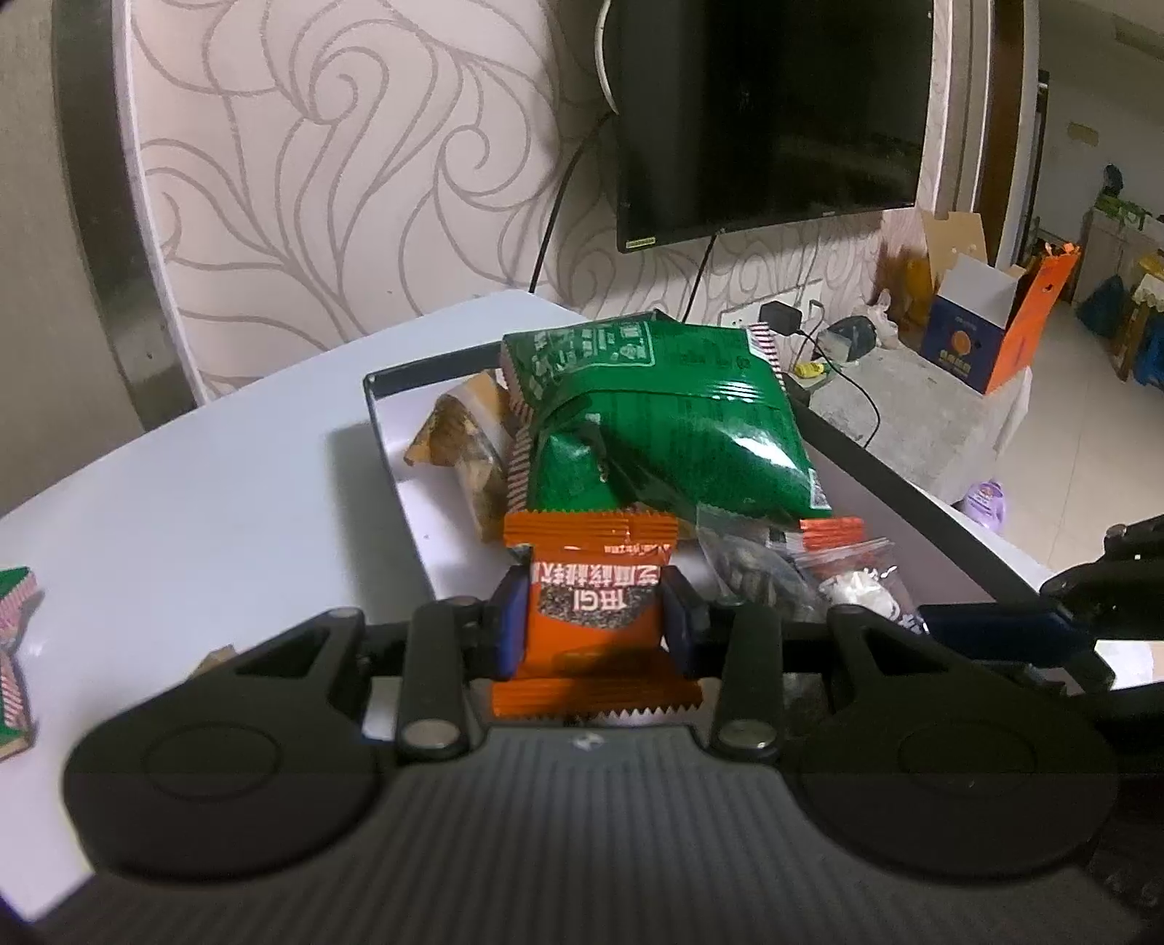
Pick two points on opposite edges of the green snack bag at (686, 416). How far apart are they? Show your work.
Physical size ≈ 10.7 cm
Edge pixels: (518, 416), (792, 416)
Apparent size = 792 - 518 = 274 px
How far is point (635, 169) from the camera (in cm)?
52.3
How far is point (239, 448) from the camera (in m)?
0.28
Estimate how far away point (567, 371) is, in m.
0.20
